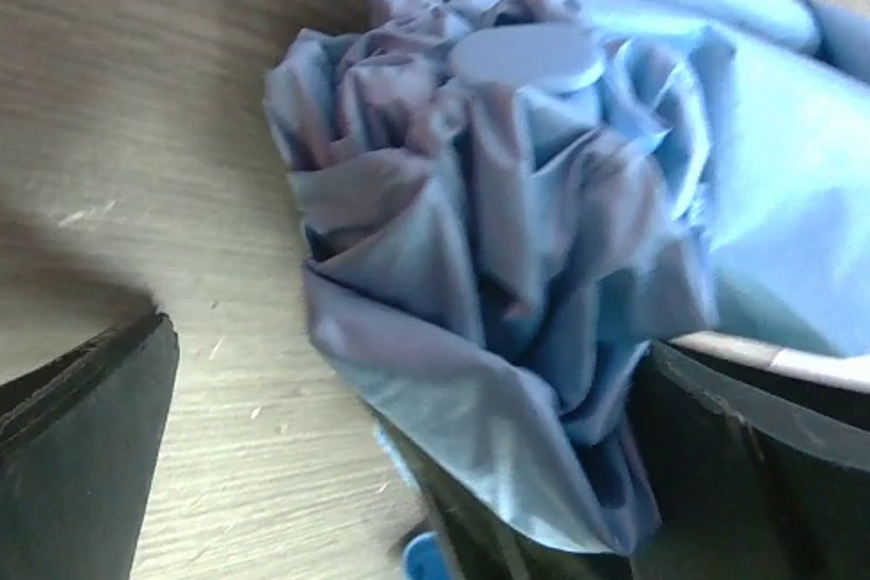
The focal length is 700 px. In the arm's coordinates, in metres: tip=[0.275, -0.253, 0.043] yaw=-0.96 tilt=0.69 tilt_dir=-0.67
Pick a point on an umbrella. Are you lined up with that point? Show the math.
Umbrella: at (502, 193)
Where the gripper would land if lowered vertically: (297, 258)
Gap right in the picture ~ 0.003 m
Gap up in the picture ~ 0.050 m
Picture right, in the arm's axes = (cos(yaw), sin(yaw)) = (cos(-0.96), sin(-0.96)) = (0.574, -0.819)
Picture up, in the arm's axes = (-sin(yaw), cos(yaw)) = (0.819, 0.574)
Move = gap right * picture right + gap up * picture up = 0.003 * (0.574, -0.819) + 0.050 * (0.819, 0.574) = (0.043, 0.026) m
New position = tip + move = (0.275, -0.253) + (0.043, 0.026) = (0.318, -0.227) m
Distance to move = sqrt(0.043**2 + 0.026**2) = 0.050 m
Lined up (within 0.02 m)? 0.050 >= 0.02, so no
